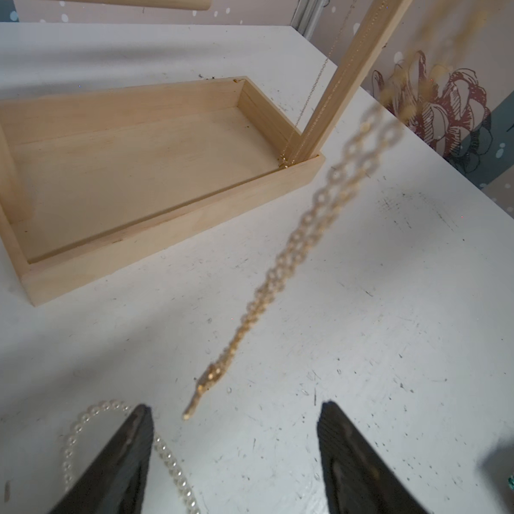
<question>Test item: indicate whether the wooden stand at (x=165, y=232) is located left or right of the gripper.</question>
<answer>Left</answer>
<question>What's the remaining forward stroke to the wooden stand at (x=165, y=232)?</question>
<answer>0.145 m</answer>
